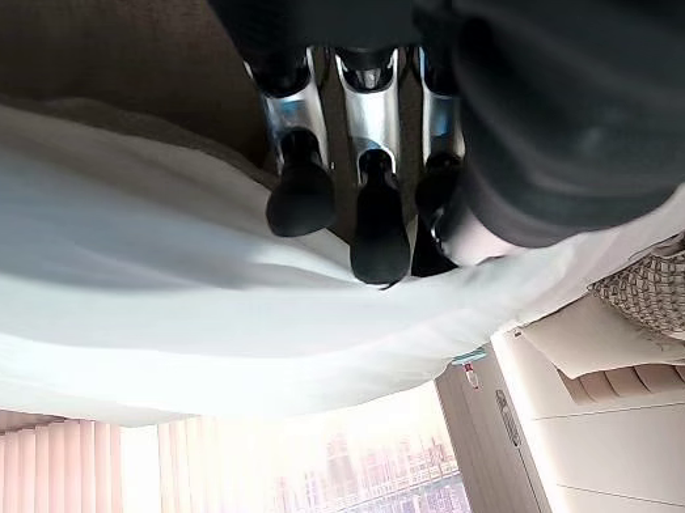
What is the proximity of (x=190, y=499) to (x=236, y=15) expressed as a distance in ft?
6.874

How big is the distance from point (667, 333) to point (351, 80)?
124.8 cm

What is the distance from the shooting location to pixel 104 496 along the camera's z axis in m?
1.749

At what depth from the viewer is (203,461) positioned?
183.2 centimetres

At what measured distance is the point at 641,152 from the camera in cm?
6.6

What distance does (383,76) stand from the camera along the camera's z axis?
0.131 meters

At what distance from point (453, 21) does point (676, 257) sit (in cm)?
115.3

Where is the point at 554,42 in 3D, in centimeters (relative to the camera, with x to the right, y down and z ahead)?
(2.9, -2.9, 5.5)

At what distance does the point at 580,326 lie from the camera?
114.8cm

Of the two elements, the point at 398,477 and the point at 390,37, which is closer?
the point at 390,37

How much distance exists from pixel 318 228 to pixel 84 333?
0.152m

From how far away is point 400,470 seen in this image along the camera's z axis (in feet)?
6.180

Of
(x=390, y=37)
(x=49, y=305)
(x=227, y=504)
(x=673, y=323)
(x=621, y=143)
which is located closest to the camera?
(x=621, y=143)

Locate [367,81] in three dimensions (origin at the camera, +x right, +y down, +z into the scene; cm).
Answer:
(0.8, -5.6, 13.3)

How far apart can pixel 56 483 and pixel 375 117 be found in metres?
2.219

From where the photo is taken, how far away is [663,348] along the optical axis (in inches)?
41.41

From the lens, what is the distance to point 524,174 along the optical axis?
75mm

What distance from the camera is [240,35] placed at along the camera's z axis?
97 millimetres

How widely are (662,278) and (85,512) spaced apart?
2.211m

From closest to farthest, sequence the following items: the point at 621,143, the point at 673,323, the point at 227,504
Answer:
the point at 621,143
the point at 673,323
the point at 227,504

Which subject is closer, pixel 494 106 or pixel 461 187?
pixel 494 106

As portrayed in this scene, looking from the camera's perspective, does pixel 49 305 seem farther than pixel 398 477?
No

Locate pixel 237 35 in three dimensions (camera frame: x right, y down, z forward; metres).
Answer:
(-0.023, -0.050, 0.097)
